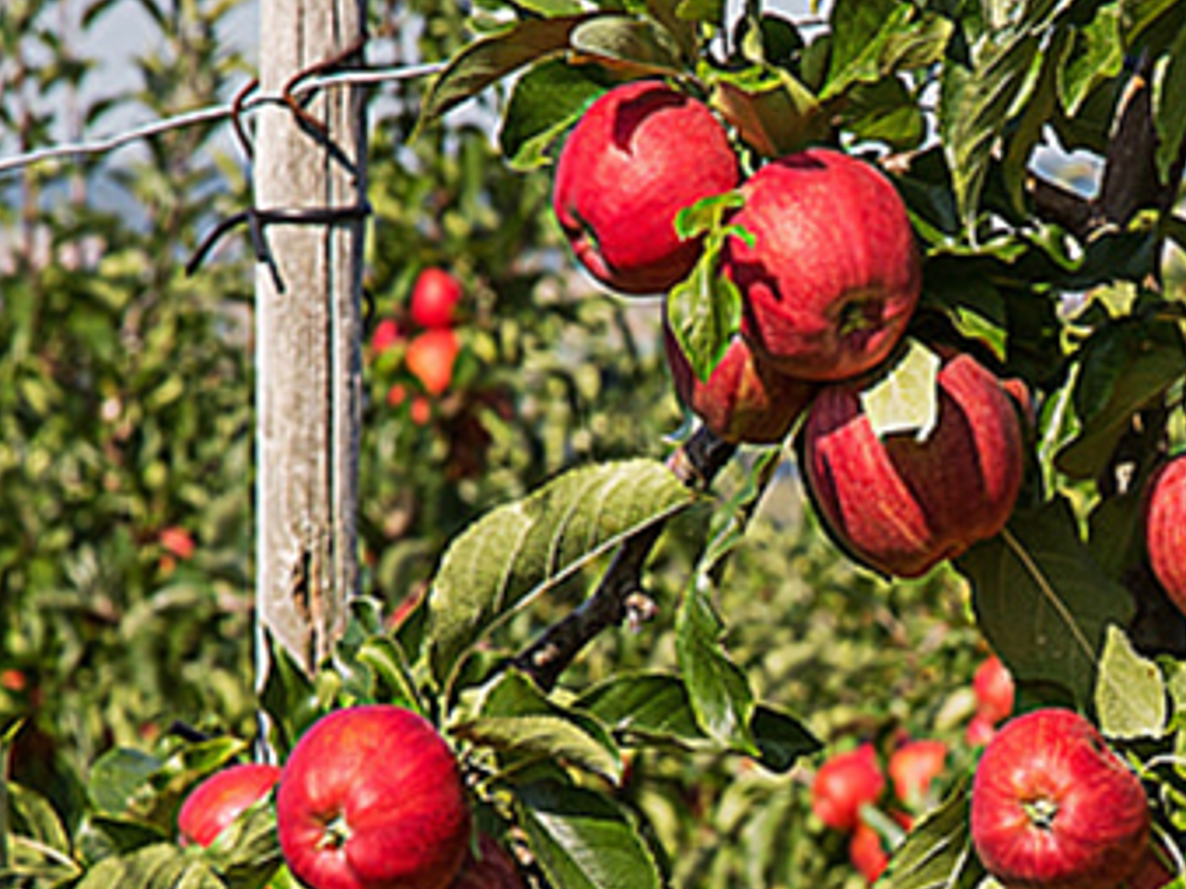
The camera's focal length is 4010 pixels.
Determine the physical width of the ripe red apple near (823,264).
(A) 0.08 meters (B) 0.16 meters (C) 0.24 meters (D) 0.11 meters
A
